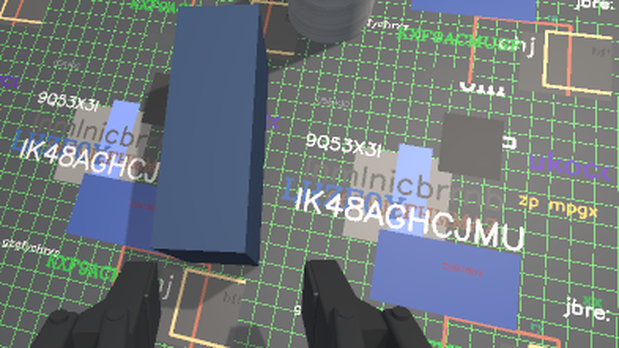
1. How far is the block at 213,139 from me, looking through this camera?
The block at 213,139 appears at a camera distance of 173 mm.
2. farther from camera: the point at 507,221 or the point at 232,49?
Depth comparison of the point at 507,221 and the point at 232,49: the farther is the point at 507,221.
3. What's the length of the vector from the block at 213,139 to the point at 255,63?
The point at 255,63 lies at a distance from the block at 213,139 of about 36 mm.
